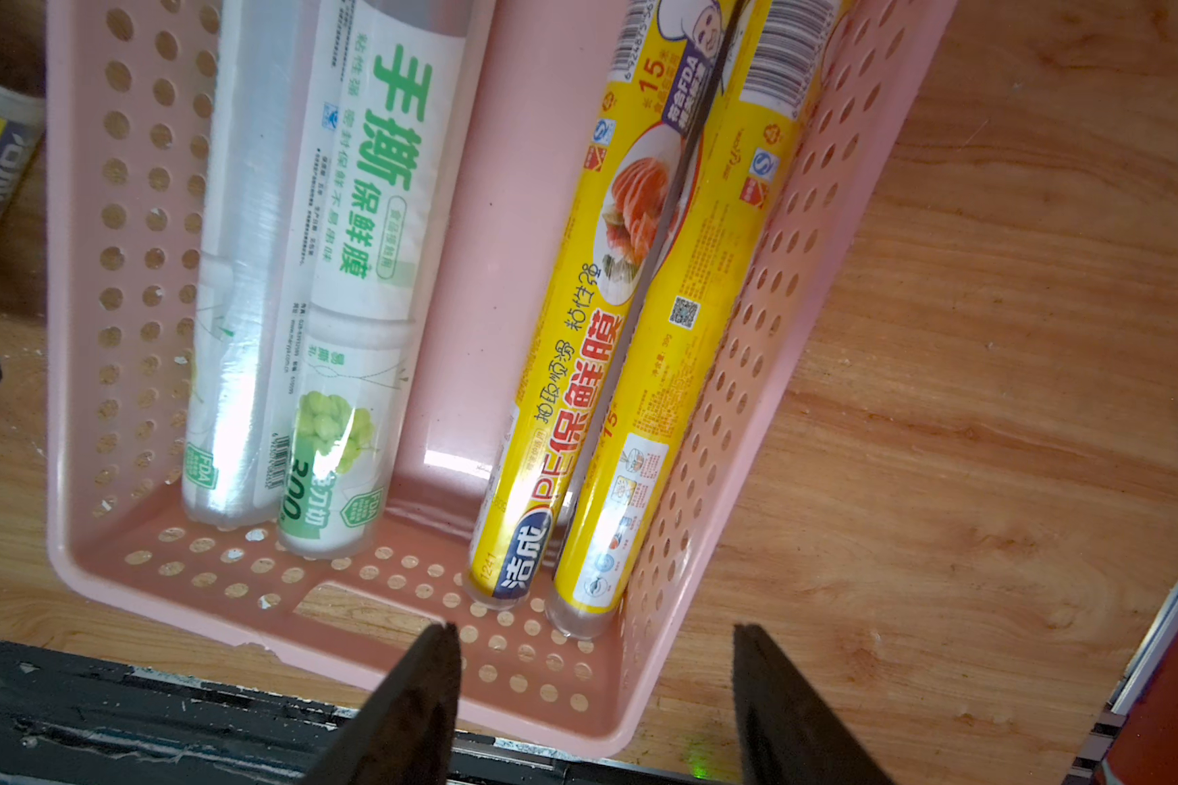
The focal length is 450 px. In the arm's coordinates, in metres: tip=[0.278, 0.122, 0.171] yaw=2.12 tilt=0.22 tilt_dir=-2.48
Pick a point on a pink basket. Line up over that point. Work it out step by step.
Pink basket: at (561, 693)
Going straight down, the gripper lands at: (616, 446)
Offset right in the image ≈ -0.024 m
Offset up in the image ≈ -0.104 m
Image right, in the arm's axes = (cos(yaw), sin(yaw)) = (cos(2.12), sin(2.12)) = (-0.522, 0.853)
Image up, in the arm's axes = (-sin(yaw), cos(yaw)) = (-0.853, -0.522)
Move = offset right * image right + offset up * image up = -0.024 * (-0.522, 0.853) + (-0.104) * (-0.853, -0.522) = (0.101, 0.034) m
Goal = tip + move = (0.278, 0.122) + (0.101, 0.034) = (0.379, 0.156) m
Length of the move = sqrt(0.101^2 + 0.034^2) = 0.107 m
Lined up to begin with (within 0.02 m)? 0.107 >= 0.02, so no
